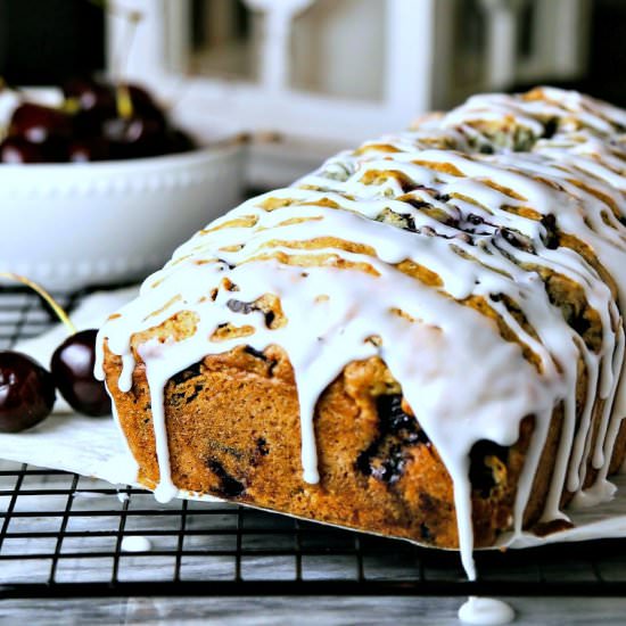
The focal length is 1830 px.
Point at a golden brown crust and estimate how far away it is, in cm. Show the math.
Position in the image: (351, 450)
Edge pixels: (112, 392), (538, 508)
Size in pixels = sqrt((538 - 112)**2 + (508 - 392)**2) = 442 px
Actual size ~ 11.2 cm
Distance = focal length * actual size / size in pixels = 1830 * 11.2 / 442 = 46.4 cm
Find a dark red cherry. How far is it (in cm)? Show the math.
Position in the image: (80, 375)
Edge pixels: (69, 337), (91, 414)
Size in pixels = sqrt((91 - 69)**2 + (414 - 337)**2) = 80 px
Actual size ~ 2.4 cm
Distance = focal length * actual size / size in pixels = 1830 * 2.4 / 80 = 54.9 cm
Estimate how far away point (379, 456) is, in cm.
45.4
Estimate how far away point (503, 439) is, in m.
0.436
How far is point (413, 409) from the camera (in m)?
0.441
